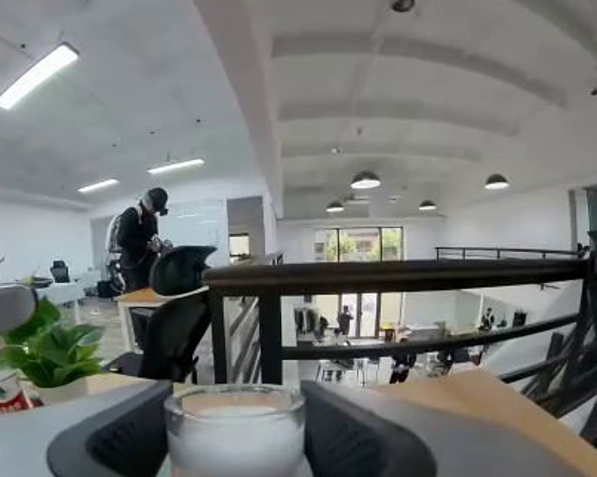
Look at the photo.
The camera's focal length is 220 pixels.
1. Camera-to-point at (390, 270) range?
Around 57 cm
2. i need the depth for the point at (97, 196)
Around 486 cm
3. what is distance of the point at (257, 182) to the camera
Around 527 cm
4. Is the point at (128, 311) farther from the camera than the point at (320, 126)?
No
5. Estimate how far from the lens the point at (184, 274) is.
Around 68 cm
